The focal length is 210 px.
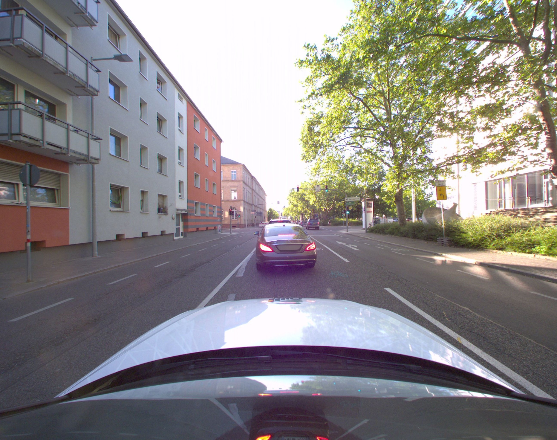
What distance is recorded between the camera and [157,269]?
279 inches

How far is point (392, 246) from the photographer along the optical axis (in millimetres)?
11935

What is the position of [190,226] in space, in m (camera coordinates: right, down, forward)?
(-8.24, 0.73, 18.66)

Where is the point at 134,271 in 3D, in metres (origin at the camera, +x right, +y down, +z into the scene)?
(-4.89, 1.70, 6.87)

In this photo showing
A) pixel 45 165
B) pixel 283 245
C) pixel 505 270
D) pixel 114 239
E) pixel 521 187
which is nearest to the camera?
pixel 283 245

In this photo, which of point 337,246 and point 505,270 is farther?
point 337,246

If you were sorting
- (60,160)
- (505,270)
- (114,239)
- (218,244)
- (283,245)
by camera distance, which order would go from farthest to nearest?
(218,244)
(114,239)
(60,160)
(505,270)
(283,245)

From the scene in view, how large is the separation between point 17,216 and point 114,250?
4292 millimetres

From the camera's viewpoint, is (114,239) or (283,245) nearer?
(283,245)

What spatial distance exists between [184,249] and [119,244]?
10.2 feet

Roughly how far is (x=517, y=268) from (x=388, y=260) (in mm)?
3402

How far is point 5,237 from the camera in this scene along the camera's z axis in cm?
634

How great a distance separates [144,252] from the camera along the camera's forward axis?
35.0 ft

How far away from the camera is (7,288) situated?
202 inches

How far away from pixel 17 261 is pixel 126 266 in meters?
2.96

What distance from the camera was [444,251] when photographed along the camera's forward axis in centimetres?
944

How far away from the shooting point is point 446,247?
1048cm

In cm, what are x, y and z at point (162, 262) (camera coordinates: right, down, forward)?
(-484, 174, 844)

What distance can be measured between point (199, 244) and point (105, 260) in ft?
21.1

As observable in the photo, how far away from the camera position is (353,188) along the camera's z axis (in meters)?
46.1

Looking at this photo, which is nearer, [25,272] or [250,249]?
[25,272]

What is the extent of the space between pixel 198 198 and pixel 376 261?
17823 mm

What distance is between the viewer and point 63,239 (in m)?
8.02
